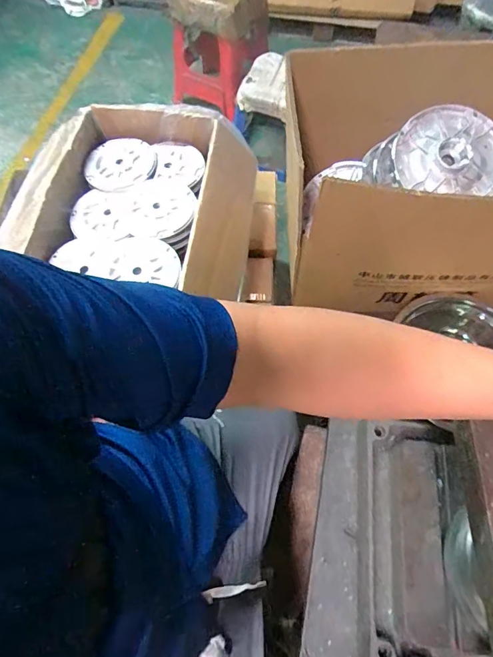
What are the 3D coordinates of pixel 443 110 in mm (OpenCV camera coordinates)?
(246, -272, 529)

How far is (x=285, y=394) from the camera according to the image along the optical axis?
333 millimetres

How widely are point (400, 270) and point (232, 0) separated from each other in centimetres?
144.6

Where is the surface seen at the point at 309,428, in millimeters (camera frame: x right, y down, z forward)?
(136, 215, 914)

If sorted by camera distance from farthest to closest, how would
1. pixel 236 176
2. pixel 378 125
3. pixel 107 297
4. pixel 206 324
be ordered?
1. pixel 236 176
2. pixel 378 125
3. pixel 206 324
4. pixel 107 297

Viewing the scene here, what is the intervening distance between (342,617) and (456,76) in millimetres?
791

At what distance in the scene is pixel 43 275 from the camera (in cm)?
24.3

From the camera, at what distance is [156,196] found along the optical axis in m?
0.779

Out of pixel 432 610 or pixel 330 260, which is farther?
pixel 330 260

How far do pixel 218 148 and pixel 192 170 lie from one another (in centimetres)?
6.3

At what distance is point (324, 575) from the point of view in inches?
22.77

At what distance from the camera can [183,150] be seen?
32.79 inches

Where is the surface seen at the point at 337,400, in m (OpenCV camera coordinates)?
(0.069, 0.055, 0.322)

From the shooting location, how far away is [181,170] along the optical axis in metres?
0.811

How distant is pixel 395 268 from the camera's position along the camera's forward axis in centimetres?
63.8

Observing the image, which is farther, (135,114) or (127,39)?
(127,39)

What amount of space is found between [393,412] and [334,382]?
0.053 metres

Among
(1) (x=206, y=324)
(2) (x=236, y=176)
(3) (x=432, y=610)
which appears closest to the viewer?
(1) (x=206, y=324)

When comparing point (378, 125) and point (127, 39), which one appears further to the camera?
point (127, 39)

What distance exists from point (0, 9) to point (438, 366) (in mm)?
2812

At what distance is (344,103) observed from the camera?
2.219 ft

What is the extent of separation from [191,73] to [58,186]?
4.626 ft

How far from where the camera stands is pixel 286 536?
0.953 metres
